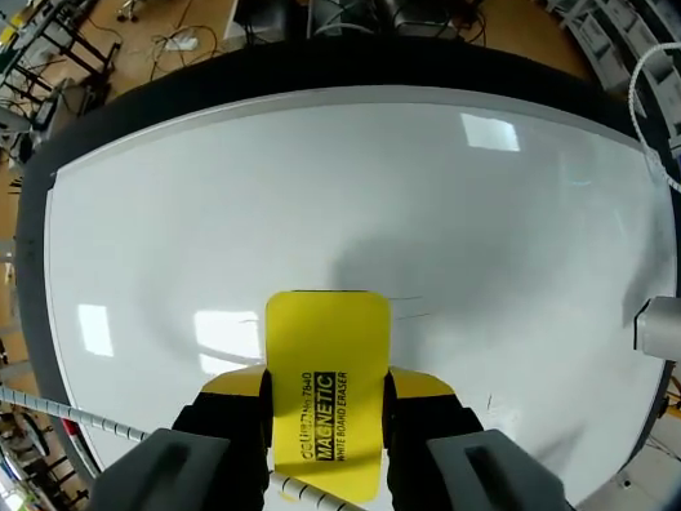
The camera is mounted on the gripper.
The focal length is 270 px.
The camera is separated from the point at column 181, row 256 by 17.2 centimeters.
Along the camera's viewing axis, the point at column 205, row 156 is 17.3 centimeters out.
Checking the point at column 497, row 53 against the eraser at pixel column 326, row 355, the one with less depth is the eraser at pixel column 326, row 355.
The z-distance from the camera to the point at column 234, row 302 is 17.0 centimeters.
